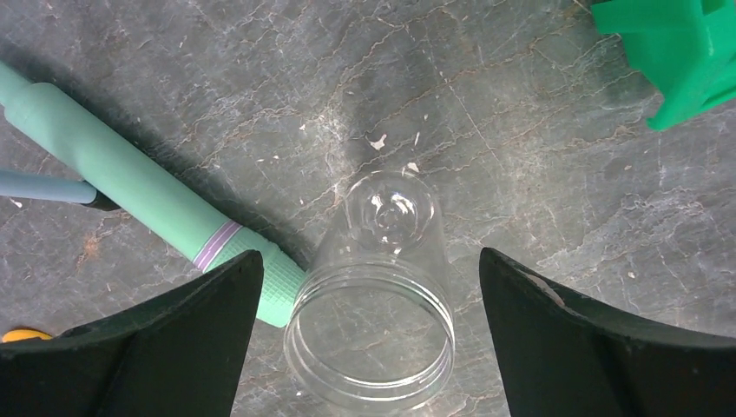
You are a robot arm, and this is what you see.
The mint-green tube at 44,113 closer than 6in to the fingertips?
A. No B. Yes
A. No
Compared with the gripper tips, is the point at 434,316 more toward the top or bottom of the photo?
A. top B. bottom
B. bottom
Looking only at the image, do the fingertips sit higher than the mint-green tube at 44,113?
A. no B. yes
A. no
